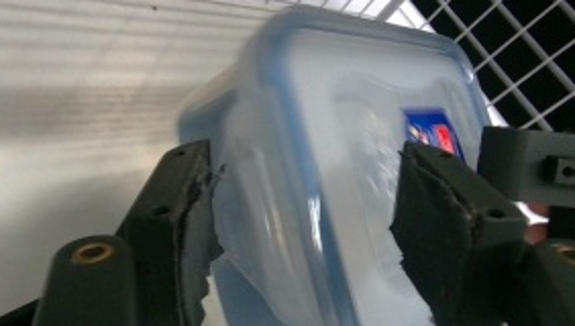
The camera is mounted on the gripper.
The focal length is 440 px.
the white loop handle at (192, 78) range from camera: No white loop handle visible
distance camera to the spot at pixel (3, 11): 14 centimeters
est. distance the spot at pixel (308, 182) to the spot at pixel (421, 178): 2 centimeters
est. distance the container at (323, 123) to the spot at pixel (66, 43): 11 centimeters
